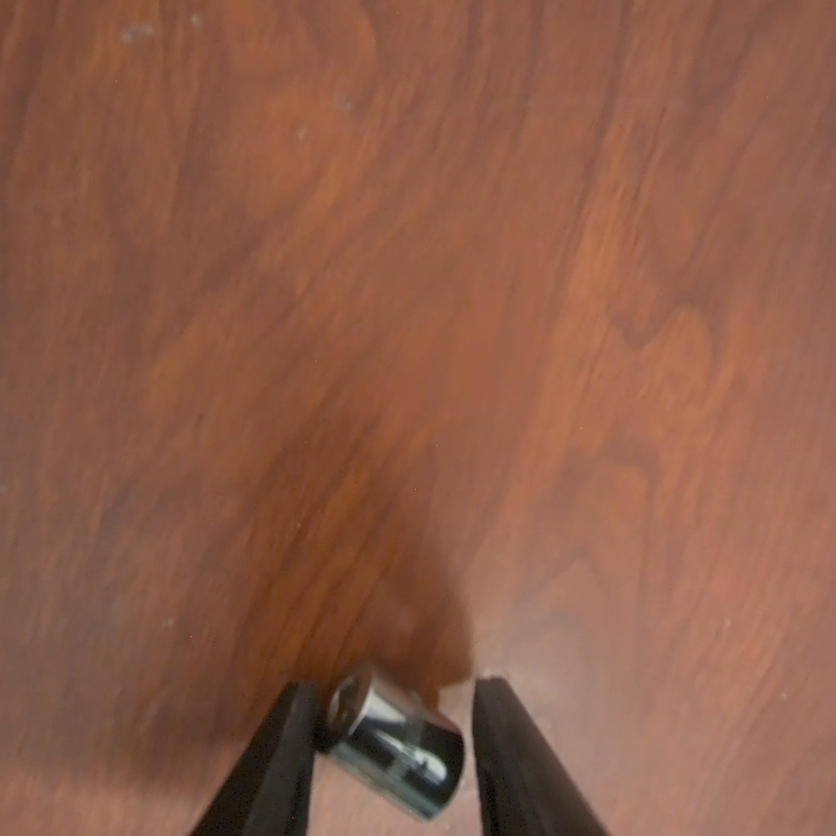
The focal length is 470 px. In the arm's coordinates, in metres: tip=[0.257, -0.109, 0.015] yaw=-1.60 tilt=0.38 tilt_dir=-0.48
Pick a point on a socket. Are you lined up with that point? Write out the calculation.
Socket: pixel (396, 746)
Spot straight below the gripper: (400, 692)
Gap right in the picture ~ -0.003 m
Gap up in the picture ~ -0.002 m
Picture right, in the arm's axes = (cos(yaw), sin(yaw)) = (cos(-1.60), sin(-1.60)) = (-0.029, -1.000)
Picture up, in the arm's axes = (-sin(yaw), cos(yaw)) = (1.000, -0.029)
Move = gap right * picture right + gap up * picture up = -0.003 * (-0.029, -1.000) + (-0.002) * (1.000, -0.029) = (-0.002, 0.003) m
Target = tip + move = (0.257, -0.109) + (-0.002, 0.003) = (0.255, -0.106) m
Length of the move = sqrt((-0.002)**2 + 0.003**2) = 0.004 m
Lined up (within 0.02 m)? 0.004 < 0.02, so yes
